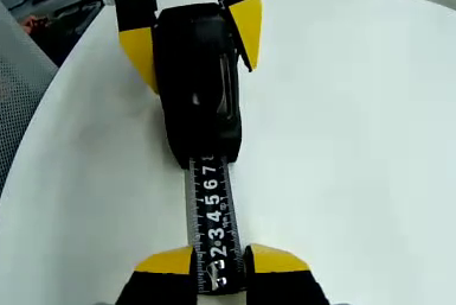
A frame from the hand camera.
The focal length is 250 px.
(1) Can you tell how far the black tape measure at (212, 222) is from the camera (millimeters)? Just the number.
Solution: 121
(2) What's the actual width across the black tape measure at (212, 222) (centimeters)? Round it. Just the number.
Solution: 2
